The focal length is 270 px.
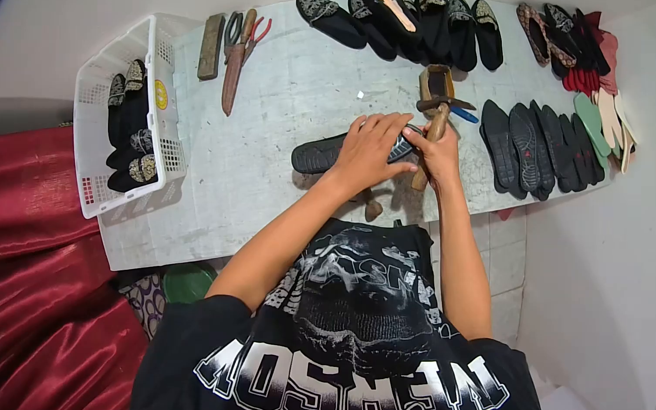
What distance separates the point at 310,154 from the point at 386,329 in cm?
34.3

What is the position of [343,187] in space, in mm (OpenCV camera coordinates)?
(24, -27, 409)

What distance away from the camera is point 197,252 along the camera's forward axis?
687 millimetres

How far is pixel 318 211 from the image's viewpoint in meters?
0.403

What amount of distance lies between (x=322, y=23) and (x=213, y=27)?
0.309 metres

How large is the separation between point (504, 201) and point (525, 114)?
0.271m

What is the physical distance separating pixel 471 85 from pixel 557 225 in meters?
1.521

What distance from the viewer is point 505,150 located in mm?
605

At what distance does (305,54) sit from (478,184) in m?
0.583

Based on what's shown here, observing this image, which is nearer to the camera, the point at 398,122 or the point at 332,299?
the point at 332,299

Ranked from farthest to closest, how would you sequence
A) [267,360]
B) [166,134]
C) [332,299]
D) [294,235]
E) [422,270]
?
1. [166,134]
2. [422,270]
3. [294,235]
4. [332,299]
5. [267,360]

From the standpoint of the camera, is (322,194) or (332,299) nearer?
(332,299)

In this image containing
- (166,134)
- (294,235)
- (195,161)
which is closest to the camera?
(294,235)

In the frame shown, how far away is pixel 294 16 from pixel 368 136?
0.482 metres

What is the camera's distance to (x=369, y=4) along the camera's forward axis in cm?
54.3

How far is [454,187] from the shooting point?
393mm

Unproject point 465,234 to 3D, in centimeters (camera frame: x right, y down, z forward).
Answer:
(21.5, 4.5, 38.3)

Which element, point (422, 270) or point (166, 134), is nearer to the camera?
point (422, 270)

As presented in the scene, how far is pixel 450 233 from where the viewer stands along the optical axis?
0.393m

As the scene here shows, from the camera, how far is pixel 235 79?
0.624m

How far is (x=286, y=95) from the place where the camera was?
63.9cm

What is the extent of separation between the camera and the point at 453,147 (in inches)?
16.10

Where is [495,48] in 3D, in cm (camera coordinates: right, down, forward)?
(48.3, -47.7, 58.1)
